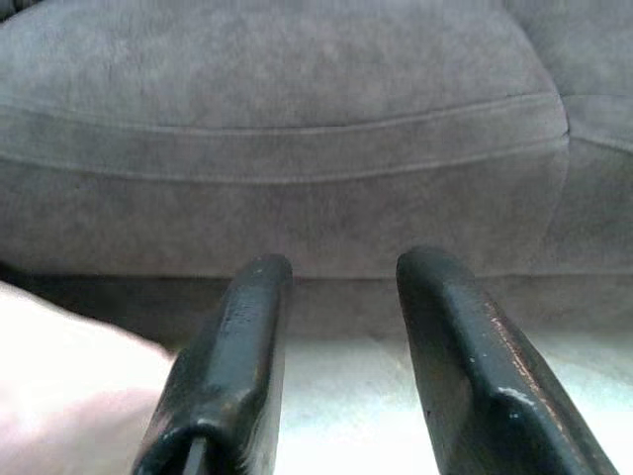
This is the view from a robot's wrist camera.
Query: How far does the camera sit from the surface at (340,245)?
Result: 35.6 cm or so.
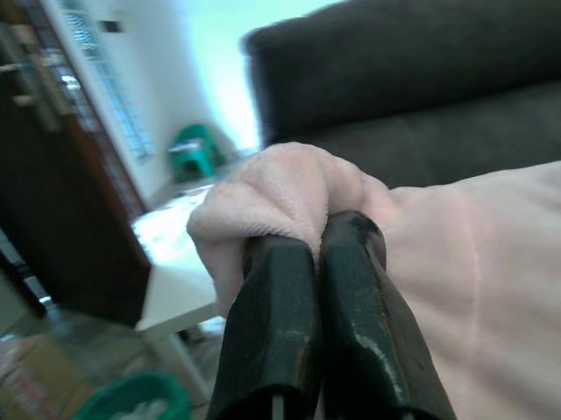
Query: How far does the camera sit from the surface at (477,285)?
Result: 9.8 cm or so.
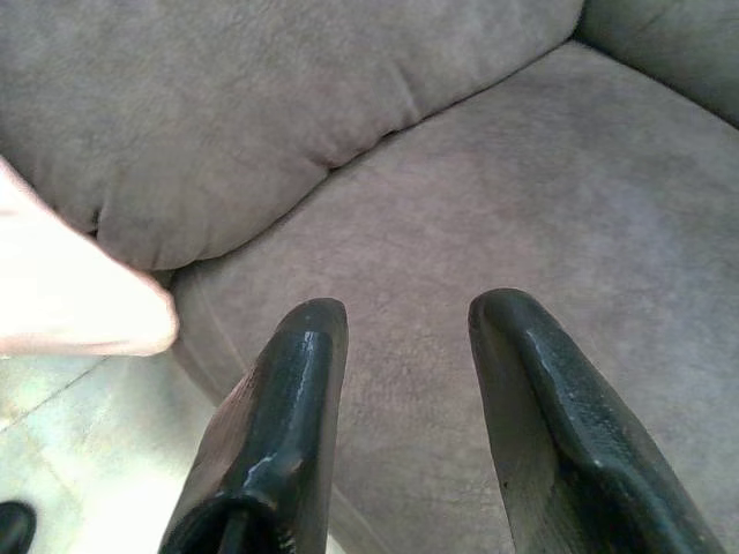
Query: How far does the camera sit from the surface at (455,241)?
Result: 32.0 cm or so.
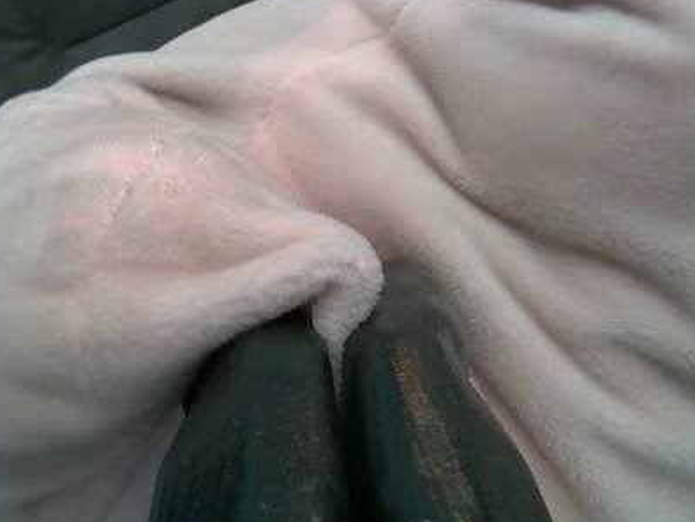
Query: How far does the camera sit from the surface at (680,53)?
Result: 9.6 cm or so.
